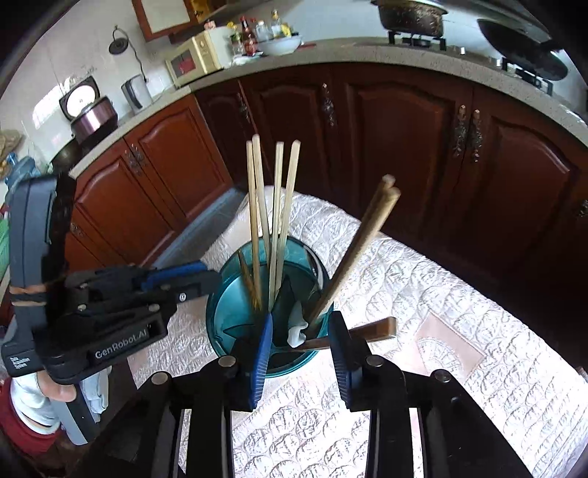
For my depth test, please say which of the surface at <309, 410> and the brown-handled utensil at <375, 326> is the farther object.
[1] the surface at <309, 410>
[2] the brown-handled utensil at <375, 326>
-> [1]
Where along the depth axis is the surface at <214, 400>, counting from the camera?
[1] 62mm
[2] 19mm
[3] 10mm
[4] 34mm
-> [1]
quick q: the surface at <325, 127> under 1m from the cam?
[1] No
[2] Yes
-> [2]
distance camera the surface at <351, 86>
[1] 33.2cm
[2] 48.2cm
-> [2]
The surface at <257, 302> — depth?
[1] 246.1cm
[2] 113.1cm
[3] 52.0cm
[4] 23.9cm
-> [4]
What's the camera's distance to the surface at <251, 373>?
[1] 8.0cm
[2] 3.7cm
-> [1]
